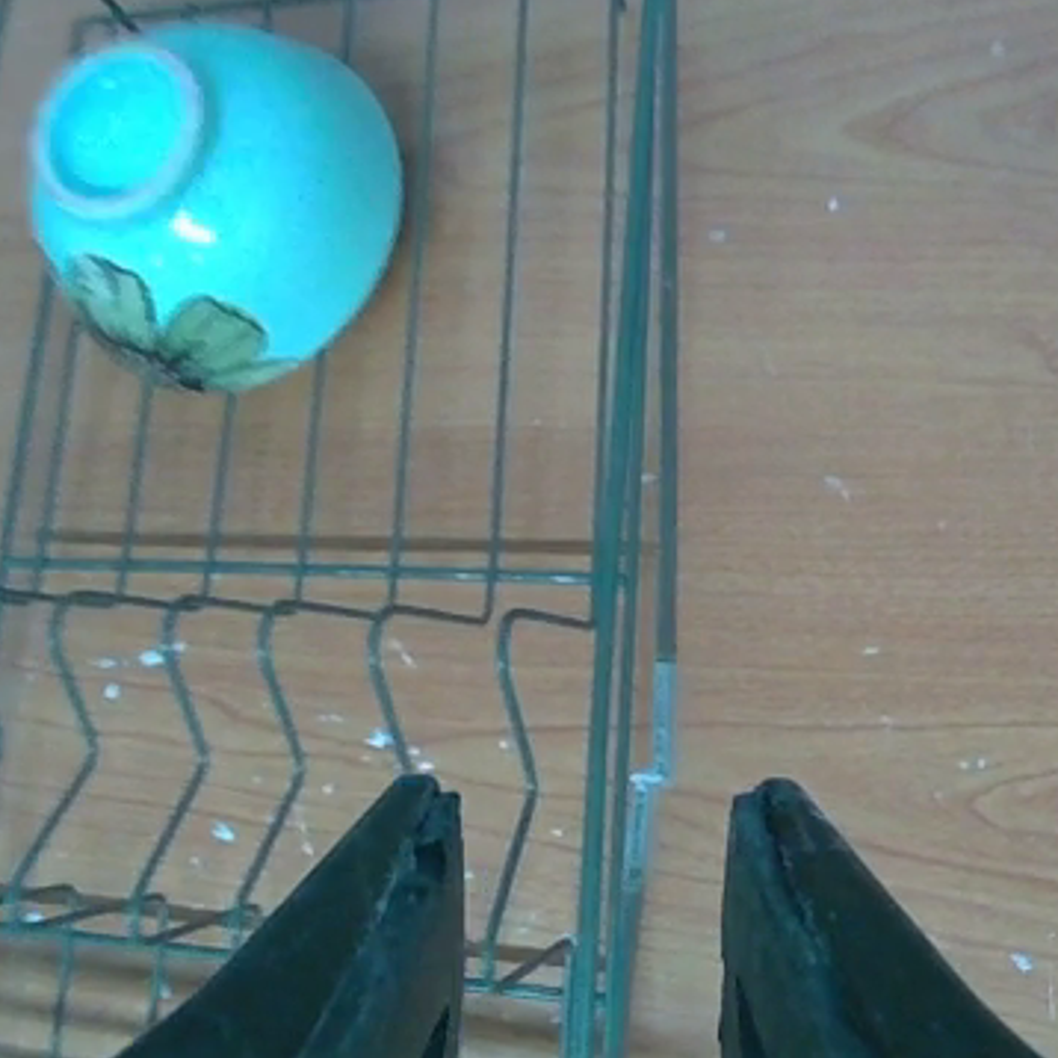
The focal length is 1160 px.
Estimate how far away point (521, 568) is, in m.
0.341
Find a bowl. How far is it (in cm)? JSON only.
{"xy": [217, 178], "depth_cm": 31.2}
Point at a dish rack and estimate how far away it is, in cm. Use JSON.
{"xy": [113, 636], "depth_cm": 36.8}
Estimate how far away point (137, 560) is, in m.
0.371
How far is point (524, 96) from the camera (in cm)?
38.0
